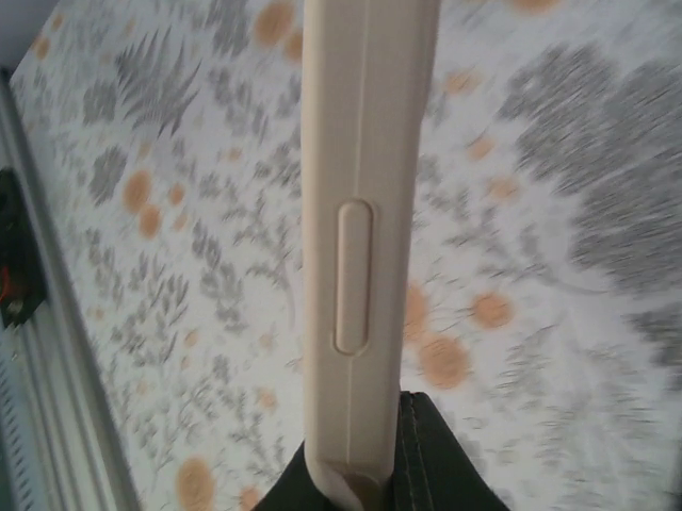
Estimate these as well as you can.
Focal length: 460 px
Q: Guess how far point (345, 289) is from the lens. Reply in plain English.
A: The photo places point (345, 289) at a depth of 61mm.
Q: Is point (617, 253) more than 90mm from where the picture was taken? Write 1 for yes and 0 for no.
A: 1
Q: Estimate the distance that separates point (97, 165) and point (617, 253). Reply in plain English.
A: From point (97, 165) to point (617, 253) it is 474mm.
Q: Point (97, 165) — depth? Reply in plain English.
A: Point (97, 165) lies at roughly 480mm from the camera.
Q: Say whether point (118, 209) sits closer to the lens than point (289, 356) does. Write 1 for yes and 0 for no.
A: 0
Q: distance camera point (373, 296)
Reply in plain English.
A: The camera depth at point (373, 296) is 61mm.
